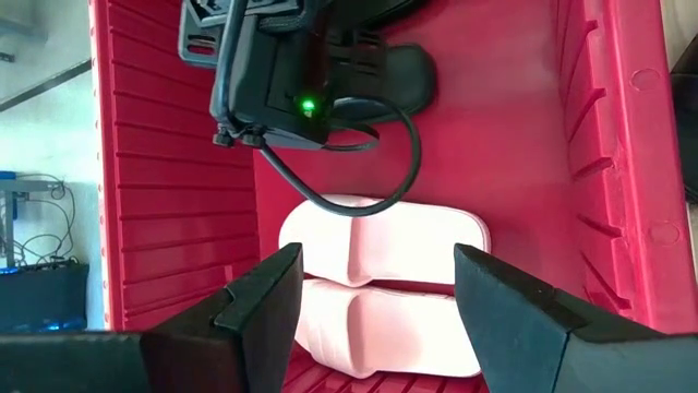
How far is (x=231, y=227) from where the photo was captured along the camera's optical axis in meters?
0.393

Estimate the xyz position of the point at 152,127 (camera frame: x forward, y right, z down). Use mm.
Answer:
(332, -189, -69)

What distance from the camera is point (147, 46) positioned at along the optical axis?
333mm

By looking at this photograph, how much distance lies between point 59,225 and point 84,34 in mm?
1393

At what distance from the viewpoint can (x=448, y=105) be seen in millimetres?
315

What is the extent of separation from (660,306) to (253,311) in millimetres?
158

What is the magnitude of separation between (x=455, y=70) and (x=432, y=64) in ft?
0.069

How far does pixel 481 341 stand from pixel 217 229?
34.2 centimetres

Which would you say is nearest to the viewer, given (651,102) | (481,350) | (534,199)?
(481,350)

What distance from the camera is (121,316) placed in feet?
0.999

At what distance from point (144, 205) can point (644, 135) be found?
36.5cm

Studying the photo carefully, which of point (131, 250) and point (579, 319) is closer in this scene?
point (579, 319)

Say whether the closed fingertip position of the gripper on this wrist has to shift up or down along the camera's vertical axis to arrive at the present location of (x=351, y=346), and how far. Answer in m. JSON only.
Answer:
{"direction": "down", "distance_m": 0.116}

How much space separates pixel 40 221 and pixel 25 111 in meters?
0.938

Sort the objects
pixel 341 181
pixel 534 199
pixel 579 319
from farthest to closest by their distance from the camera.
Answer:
pixel 341 181 > pixel 534 199 > pixel 579 319

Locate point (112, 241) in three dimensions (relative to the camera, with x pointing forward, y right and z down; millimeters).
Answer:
(311, -212, 37)

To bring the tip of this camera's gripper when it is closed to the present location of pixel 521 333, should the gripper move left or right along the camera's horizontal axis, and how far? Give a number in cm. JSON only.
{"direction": "right", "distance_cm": 2.4}

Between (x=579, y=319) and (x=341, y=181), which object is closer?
(x=579, y=319)

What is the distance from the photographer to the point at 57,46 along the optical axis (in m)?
2.636

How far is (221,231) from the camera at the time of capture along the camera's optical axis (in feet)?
1.259

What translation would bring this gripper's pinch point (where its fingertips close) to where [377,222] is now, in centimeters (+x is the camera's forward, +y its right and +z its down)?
(21.4, 1.4, 0.1)

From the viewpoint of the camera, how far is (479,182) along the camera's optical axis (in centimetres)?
30.6

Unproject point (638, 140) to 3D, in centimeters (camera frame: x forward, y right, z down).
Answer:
(14.4, 11.8, -2.4)

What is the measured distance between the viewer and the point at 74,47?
2519mm

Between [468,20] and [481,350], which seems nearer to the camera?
[481,350]

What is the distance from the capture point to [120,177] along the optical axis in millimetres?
313

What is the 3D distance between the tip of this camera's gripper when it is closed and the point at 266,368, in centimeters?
4.9
